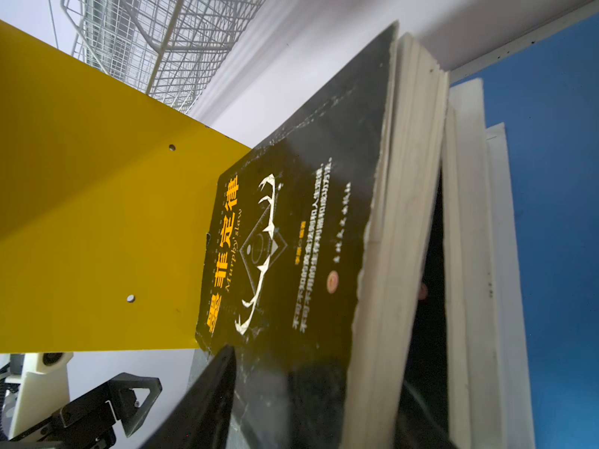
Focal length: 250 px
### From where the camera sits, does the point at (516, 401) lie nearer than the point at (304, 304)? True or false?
False

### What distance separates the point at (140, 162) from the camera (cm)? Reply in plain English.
Maybe 21.6 cm.

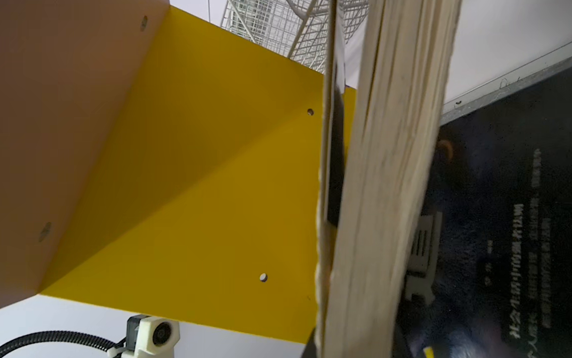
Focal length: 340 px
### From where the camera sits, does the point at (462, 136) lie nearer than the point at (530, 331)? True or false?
False

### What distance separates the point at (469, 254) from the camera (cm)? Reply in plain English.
Maybe 15.0 cm.

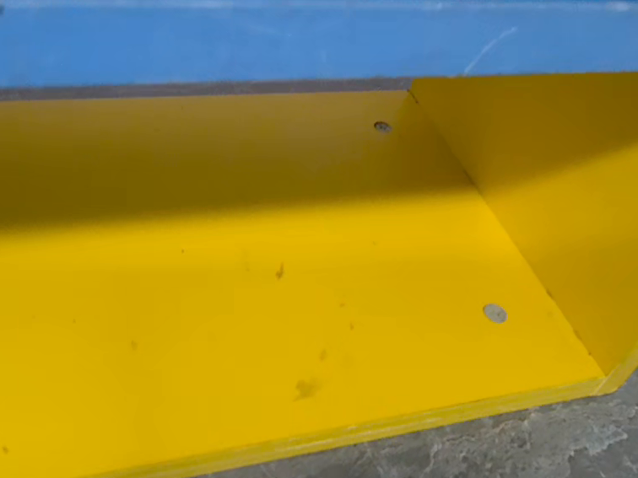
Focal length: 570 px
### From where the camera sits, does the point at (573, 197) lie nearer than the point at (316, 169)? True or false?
True

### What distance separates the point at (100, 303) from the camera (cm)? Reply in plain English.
Maybe 20.7 cm.

